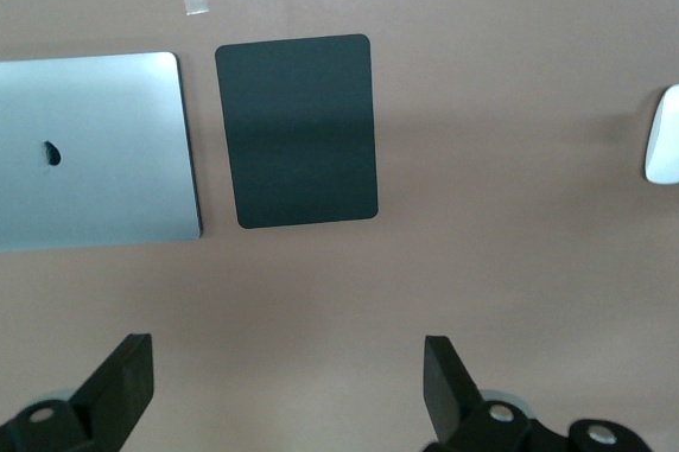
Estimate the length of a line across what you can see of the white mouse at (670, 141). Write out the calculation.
True size ≈ 11.2 cm
Edges: (670, 87), (670, 183)
Size in the image = 183 − 87 = 96 px
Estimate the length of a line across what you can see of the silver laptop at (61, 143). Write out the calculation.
True size ≈ 21.1 cm
Edges: (57, 59), (68, 246)
Size in the image = √((68 − 57)² + (246 − 59)²) = 187 px
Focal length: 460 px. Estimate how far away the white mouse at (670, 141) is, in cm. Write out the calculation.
Depth = focal length × true size ÷ size in the image = 460 × 11.2 ÷ 96 = 53.7 cm
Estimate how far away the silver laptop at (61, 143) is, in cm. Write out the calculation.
Depth = focal length × true size ÷ size in the image = 460 × 21.1 ÷ 187 = 51.9 cm
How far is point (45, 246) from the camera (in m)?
0.527
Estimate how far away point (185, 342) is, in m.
0.580
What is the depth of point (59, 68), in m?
0.472
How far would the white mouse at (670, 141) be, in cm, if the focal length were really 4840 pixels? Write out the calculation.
Depth = focal length × true size ÷ size in the image = 4840 × 11.2 ÷ 96 = 564.7 cm
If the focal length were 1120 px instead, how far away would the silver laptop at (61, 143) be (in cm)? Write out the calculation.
Depth = focal length × true size ÷ size in the image = 1120 × 21.1 ÷ 187 = 126.4 cm
